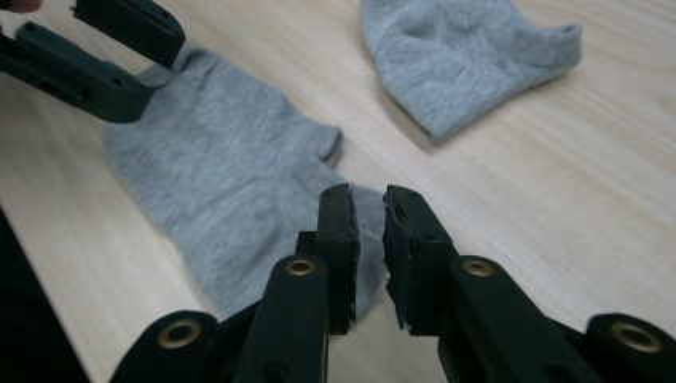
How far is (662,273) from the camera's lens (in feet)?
0.401

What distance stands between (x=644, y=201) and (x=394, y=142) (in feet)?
0.327

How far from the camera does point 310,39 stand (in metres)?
0.186

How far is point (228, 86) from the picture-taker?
0.559 ft

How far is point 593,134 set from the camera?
148 mm

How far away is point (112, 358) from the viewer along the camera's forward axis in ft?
0.409

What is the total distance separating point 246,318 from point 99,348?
0.337 ft

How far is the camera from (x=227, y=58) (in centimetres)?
18.5

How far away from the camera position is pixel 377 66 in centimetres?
16.2

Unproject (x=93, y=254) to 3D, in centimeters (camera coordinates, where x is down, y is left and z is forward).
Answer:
(2.6, 10.1, 14.2)

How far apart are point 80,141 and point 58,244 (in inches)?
2.09

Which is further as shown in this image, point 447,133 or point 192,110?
point 192,110

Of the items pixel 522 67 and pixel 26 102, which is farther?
pixel 26 102

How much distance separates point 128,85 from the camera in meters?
0.130

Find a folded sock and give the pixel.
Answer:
(466, 55)

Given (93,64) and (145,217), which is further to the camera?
(145,217)

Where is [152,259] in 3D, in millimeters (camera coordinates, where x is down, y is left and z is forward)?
(28, 75, 140)

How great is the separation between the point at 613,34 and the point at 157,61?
22.0cm
